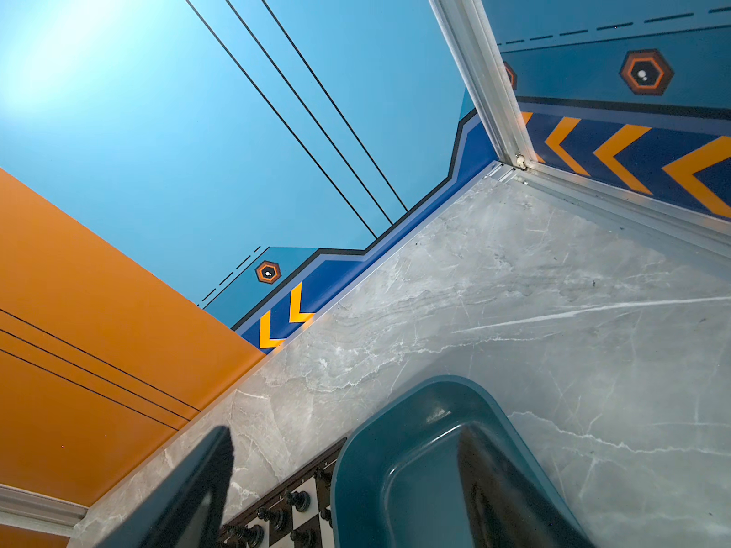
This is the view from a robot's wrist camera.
The length of the hexagon badge at <647, 73> is what, in mm?
Answer:
47 millimetres
distance camera the black chessman at <297, 497>
I need it in mm.
Answer:
333 millimetres
